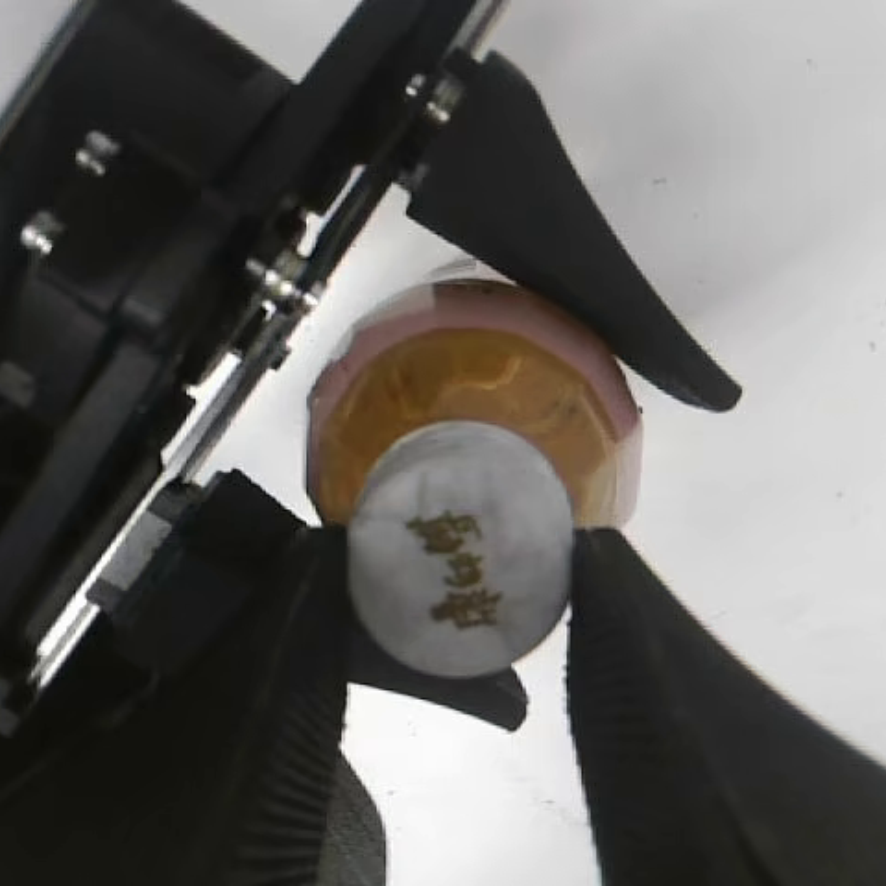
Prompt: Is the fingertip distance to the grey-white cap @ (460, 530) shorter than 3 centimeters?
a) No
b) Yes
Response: b

